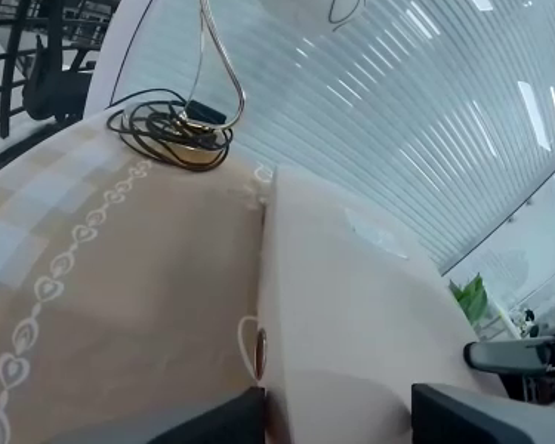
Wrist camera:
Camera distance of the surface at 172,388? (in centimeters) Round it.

approximately 10 centimeters

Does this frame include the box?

yep

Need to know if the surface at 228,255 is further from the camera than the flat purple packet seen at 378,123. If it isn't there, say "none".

none

